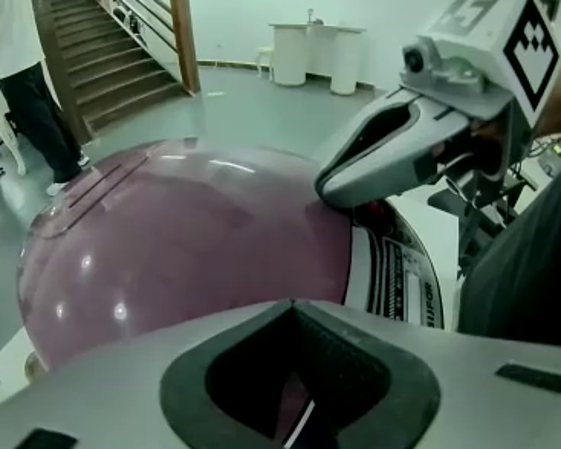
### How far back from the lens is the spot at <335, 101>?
Approximately 2215 mm.

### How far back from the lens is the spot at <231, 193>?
Approximately 148 mm.

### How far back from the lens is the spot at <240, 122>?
Approximately 1847 mm.

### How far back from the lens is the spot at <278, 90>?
Approximately 2423 mm.

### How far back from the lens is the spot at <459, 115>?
Approximately 105 mm.

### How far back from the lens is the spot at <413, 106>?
Approximately 133 mm.

